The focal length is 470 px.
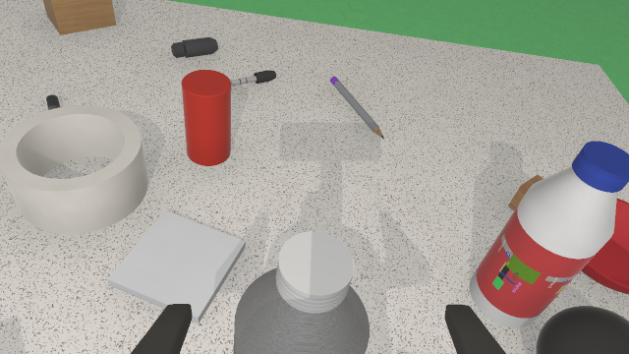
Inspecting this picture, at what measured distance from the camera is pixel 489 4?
102.34 inches

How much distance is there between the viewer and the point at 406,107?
54.1 centimetres

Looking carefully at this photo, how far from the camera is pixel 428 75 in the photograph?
23.64 inches

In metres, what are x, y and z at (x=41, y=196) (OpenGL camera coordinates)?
(-0.192, -0.013, -0.327)

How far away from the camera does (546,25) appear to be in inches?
98.33

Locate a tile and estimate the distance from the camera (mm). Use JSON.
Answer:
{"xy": [178, 264], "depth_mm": 342}

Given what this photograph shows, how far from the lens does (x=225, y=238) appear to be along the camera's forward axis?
1.194 ft

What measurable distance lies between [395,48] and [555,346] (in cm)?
45.0

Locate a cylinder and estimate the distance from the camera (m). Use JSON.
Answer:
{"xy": [207, 116], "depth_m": 0.389}

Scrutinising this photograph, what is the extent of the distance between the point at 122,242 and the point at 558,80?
587 millimetres

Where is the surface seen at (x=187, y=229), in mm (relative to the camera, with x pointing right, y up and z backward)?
(-100, -41, -365)

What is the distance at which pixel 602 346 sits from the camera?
0.905ft

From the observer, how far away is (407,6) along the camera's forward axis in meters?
2.43

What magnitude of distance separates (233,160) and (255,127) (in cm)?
5.6

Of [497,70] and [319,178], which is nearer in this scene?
[319,178]

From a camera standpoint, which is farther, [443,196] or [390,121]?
[390,121]

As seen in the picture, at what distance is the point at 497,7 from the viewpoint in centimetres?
258.4

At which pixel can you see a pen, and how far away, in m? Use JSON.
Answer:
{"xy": [357, 106], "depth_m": 0.515}

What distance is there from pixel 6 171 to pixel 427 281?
323 mm

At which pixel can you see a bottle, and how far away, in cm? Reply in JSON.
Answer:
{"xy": [304, 303], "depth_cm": 17.6}

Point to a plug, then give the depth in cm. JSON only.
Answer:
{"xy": [257, 78], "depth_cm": 52.9}

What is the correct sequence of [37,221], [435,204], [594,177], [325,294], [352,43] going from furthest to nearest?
[352,43] → [435,204] → [37,221] → [594,177] → [325,294]
